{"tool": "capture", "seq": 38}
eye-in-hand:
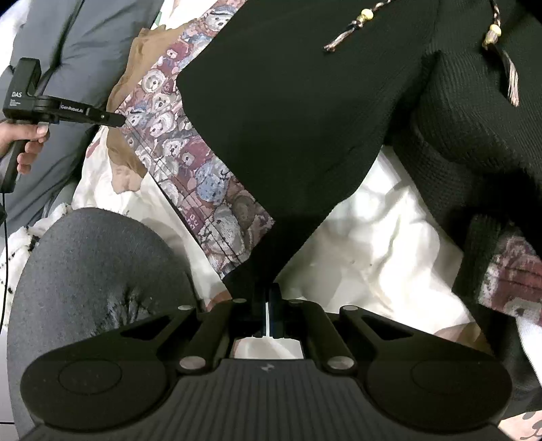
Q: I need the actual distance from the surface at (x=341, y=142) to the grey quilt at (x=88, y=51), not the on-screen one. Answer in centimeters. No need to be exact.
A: The segment joining the surface at (x=341, y=142) and the grey quilt at (x=88, y=51) has a length of 67 cm.
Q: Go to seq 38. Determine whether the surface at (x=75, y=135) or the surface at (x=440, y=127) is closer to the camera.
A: Of the surface at (x=75, y=135) and the surface at (x=440, y=127), the lower depth value goes to the surface at (x=440, y=127).
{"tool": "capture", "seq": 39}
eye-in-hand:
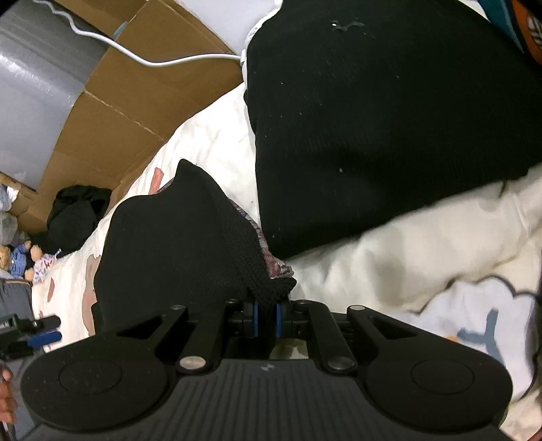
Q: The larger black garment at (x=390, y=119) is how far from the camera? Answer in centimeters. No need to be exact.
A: The distance from the camera to the larger black garment at (x=390, y=119) is 13 cm.
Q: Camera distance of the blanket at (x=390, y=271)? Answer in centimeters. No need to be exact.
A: The distance from the camera to the blanket at (x=390, y=271) is 14 cm.
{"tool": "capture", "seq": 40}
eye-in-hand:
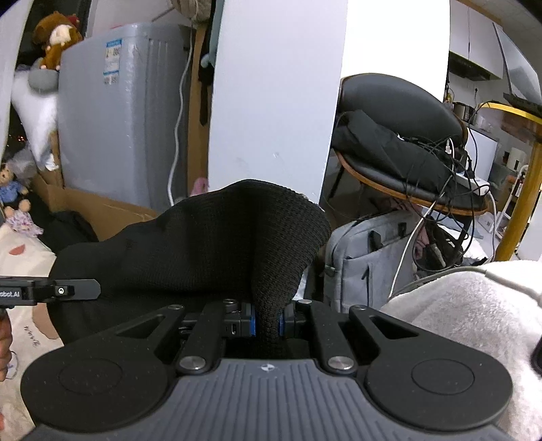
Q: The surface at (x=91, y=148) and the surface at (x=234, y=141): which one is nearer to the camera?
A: Depth-wise, of the surface at (x=91, y=148) and the surface at (x=234, y=141), the nearer is the surface at (x=234, y=141).
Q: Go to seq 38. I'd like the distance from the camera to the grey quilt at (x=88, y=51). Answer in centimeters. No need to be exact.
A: Relative to the camera, the grey quilt at (x=88, y=51) sits at a depth of 38 cm.
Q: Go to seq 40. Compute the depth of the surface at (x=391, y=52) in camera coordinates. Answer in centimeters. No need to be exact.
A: Looking through the camera, the surface at (x=391, y=52) is about 73 cm away.
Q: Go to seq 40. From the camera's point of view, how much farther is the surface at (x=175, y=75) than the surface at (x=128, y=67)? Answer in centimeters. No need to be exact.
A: How much farther the surface at (x=175, y=75) is than the surface at (x=128, y=67) from the camera: 19 cm.
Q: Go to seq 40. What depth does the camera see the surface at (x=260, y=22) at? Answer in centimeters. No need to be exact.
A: Measured from the camera, the surface at (x=260, y=22) is 36 cm away.
